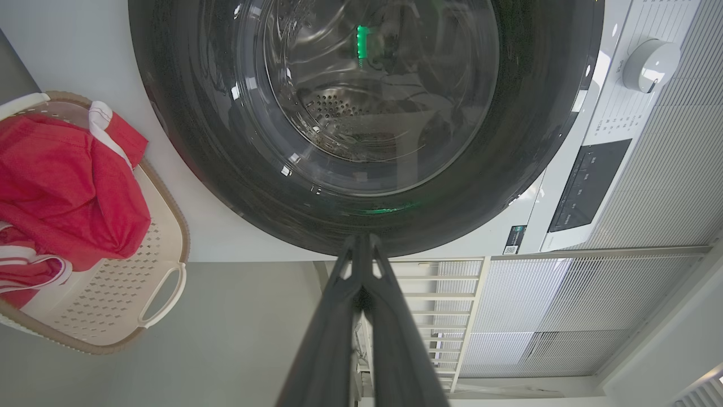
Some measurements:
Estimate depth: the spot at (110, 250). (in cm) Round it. 40 cm from the camera.
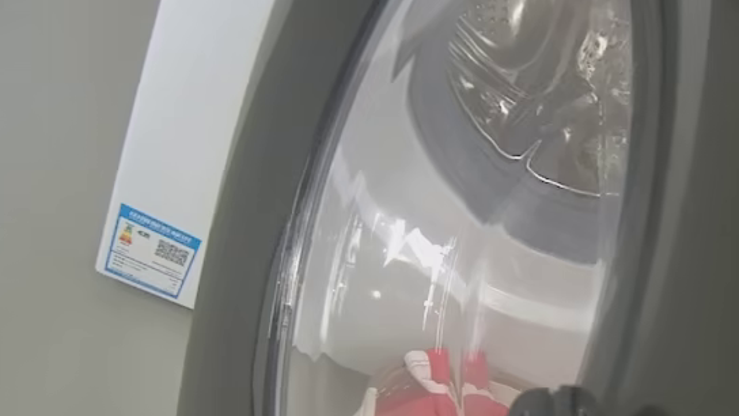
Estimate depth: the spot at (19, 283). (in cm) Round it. 73 cm from the camera.
